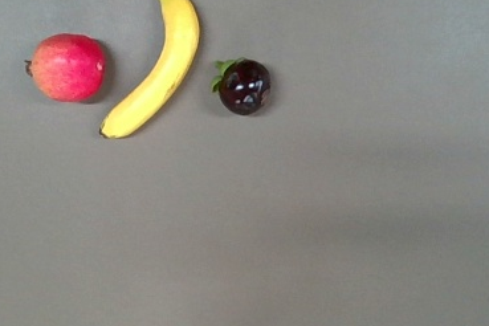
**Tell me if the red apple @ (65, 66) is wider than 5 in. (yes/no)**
no

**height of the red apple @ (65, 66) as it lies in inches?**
~3 in

